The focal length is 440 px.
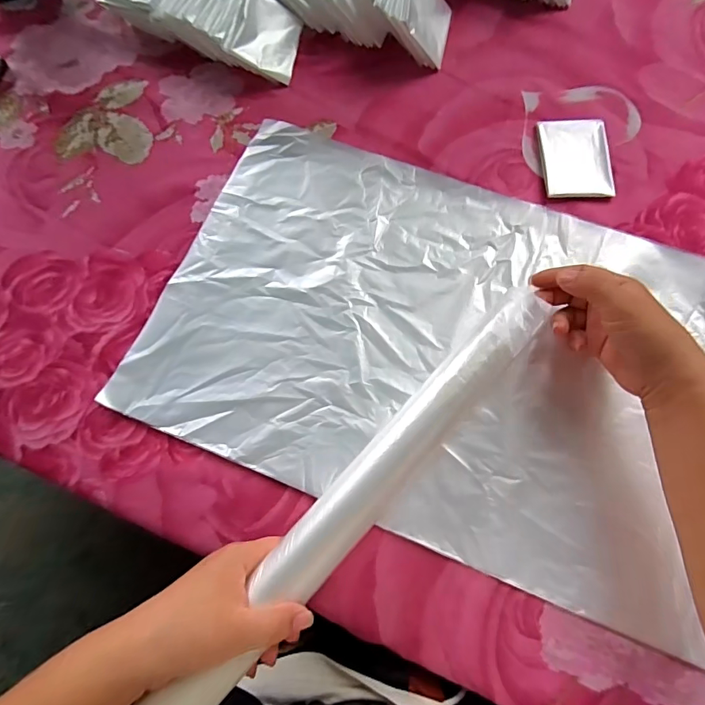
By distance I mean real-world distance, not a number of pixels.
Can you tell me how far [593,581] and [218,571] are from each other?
0.263 meters

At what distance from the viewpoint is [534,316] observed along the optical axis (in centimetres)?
32.3

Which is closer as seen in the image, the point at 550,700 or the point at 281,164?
the point at 550,700

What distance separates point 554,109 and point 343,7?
234 millimetres

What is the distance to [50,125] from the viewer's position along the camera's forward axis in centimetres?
46.0

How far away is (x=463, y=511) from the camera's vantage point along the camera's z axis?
0.335 meters

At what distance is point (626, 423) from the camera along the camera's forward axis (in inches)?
13.44

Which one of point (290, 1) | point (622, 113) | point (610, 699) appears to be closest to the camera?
point (610, 699)

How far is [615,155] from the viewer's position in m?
0.396

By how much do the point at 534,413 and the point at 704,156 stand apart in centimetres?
30.5

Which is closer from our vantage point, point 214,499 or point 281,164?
point 214,499

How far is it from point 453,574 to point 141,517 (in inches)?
9.67

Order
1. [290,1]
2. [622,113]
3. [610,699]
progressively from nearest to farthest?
[610,699], [622,113], [290,1]

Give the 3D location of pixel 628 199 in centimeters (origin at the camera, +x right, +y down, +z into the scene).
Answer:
(25.7, -14.2, 38.5)

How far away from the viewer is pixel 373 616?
33.4 centimetres

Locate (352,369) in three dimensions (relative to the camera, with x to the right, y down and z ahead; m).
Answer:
(0.002, 0.013, 0.371)

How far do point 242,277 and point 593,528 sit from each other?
0.354 m

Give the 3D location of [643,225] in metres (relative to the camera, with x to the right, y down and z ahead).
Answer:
(0.266, -0.115, 0.377)

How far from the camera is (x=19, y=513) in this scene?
3.176 feet

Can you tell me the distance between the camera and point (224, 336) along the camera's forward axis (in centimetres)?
39.5

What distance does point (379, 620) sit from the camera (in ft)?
1.091

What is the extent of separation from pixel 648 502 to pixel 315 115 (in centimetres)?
45.8

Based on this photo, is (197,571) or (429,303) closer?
(197,571)
